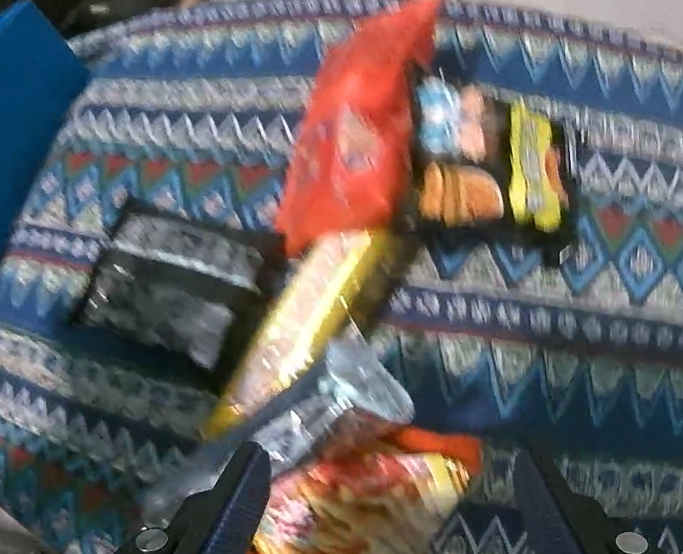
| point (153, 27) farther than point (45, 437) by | 101 millimetres |
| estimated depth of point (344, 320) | 198 millimetres |
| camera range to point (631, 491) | 165 millimetres |
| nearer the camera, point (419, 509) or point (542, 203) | point (419, 509) |
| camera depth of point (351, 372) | 148 millimetres |
